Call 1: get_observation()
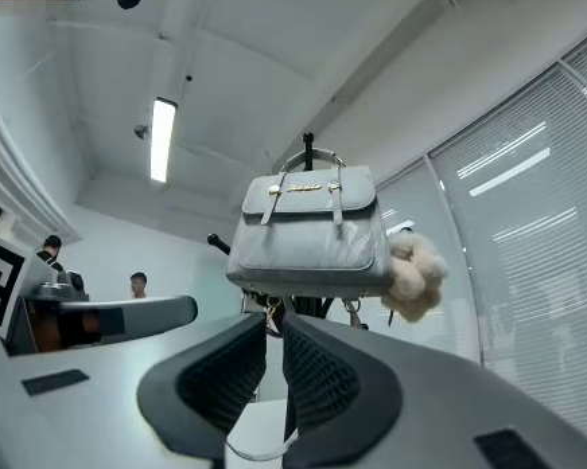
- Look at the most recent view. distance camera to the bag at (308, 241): 24 centimetres
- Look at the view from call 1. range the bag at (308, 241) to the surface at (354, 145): 195 centimetres
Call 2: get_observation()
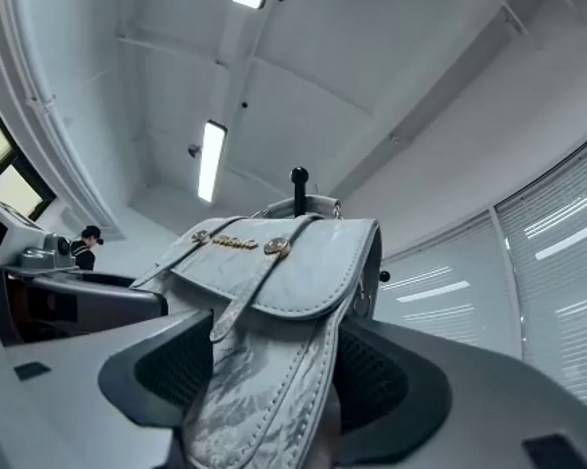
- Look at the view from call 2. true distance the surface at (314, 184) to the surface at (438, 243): 168 centimetres
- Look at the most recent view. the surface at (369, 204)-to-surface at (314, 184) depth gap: 42 centimetres
